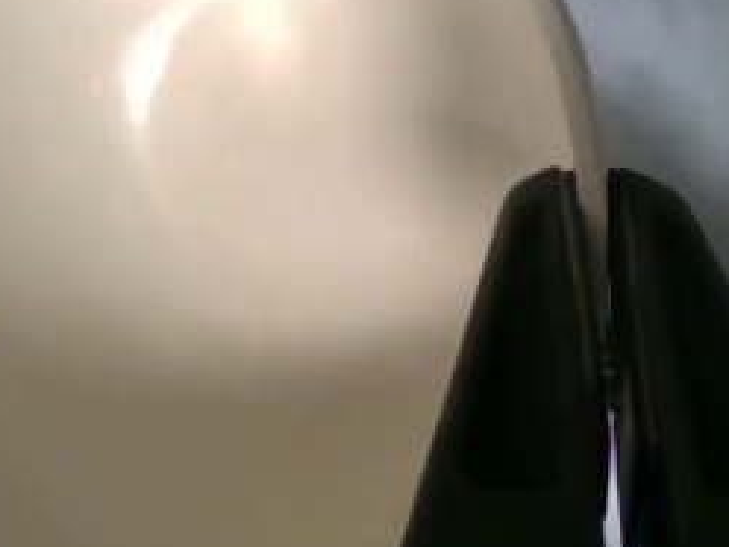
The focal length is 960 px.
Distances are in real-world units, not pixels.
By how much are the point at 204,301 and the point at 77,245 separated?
0.03m

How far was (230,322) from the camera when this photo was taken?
0.19 metres

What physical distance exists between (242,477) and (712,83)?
0.54 metres

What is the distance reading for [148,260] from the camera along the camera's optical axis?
0.20 metres

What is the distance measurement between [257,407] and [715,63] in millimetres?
528

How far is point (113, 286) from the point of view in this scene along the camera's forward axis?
198 millimetres

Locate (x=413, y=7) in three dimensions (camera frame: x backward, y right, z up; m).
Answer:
(-0.162, 0.008, 0.045)

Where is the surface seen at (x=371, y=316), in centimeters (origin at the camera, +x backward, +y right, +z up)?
(-18.1, 0.2, -0.8)

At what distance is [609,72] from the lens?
0.66 metres

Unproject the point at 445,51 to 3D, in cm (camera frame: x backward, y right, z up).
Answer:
(-16.0, 1.4, 3.7)

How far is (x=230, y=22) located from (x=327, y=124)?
0.03 metres

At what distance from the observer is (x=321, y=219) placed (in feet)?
0.61

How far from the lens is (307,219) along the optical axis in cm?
18.6

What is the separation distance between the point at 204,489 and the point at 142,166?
0.211ft

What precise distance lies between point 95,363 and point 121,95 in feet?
0.17

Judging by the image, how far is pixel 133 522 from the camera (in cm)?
17.5

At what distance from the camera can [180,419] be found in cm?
18.7

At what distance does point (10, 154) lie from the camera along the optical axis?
193 millimetres
